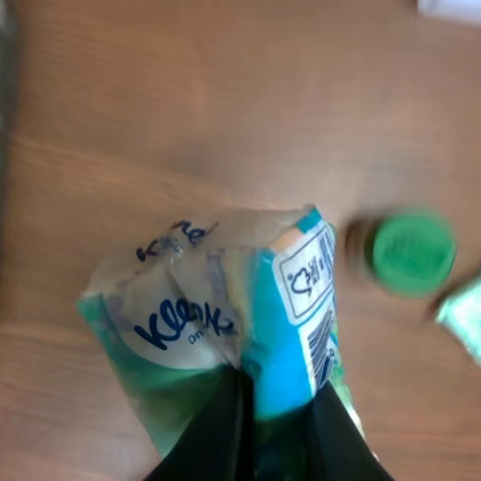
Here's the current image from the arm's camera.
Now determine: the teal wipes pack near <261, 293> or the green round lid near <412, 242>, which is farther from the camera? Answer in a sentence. Of the pair the teal wipes pack near <261, 293> and the green round lid near <412, 242>, the one farther out is the green round lid.
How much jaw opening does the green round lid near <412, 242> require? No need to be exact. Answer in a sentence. The breadth of the green round lid near <412, 242> is about 69 millimetres.
